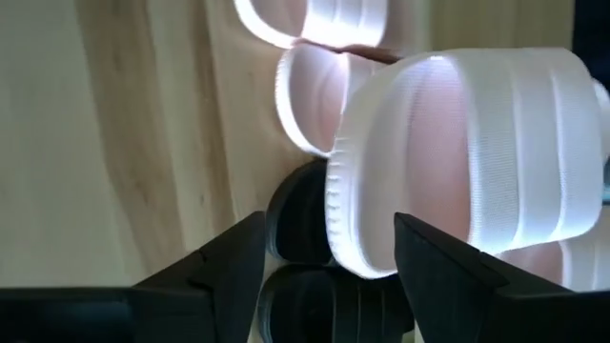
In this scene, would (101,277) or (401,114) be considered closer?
(401,114)

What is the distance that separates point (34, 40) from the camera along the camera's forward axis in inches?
7.58

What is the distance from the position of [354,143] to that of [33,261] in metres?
0.220

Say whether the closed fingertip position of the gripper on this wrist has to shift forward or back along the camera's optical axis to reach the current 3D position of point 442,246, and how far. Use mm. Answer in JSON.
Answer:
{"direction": "back", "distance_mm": 31}

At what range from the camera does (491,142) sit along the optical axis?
153mm

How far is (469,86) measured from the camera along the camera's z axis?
0.153 m

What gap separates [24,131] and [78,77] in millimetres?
47

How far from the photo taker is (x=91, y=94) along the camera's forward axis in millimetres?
210

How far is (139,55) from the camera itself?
22.5 centimetres

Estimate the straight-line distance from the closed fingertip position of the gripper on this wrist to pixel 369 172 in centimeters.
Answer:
7.0

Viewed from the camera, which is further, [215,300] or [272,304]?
[272,304]

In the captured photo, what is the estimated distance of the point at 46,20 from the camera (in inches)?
7.68

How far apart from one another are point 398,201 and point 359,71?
0.146 m

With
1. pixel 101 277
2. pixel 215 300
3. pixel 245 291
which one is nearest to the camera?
pixel 215 300

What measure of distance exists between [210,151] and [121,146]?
0.211 ft

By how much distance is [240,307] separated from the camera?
0.075m

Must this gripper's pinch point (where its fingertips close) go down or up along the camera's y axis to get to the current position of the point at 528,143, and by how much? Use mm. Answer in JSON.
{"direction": "up", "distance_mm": 35}

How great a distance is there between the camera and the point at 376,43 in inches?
11.35

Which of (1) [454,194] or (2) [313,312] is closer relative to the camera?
(1) [454,194]

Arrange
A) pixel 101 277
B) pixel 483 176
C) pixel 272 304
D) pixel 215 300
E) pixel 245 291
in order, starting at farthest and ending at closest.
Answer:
1. pixel 272 304
2. pixel 101 277
3. pixel 483 176
4. pixel 245 291
5. pixel 215 300

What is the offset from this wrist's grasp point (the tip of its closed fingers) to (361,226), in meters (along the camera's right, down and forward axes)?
(0.020, 0.010, 0.063)

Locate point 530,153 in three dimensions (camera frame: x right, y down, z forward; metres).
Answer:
(0.114, -0.010, 0.157)

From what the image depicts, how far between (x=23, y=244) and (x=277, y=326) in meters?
0.198

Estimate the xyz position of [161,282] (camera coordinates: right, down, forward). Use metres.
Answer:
(-0.028, 0.021, 0.058)

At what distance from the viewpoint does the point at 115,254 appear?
0.225 metres

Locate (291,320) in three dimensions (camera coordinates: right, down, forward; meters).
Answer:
(-0.015, 0.135, 0.284)

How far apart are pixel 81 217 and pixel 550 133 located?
0.961 feet
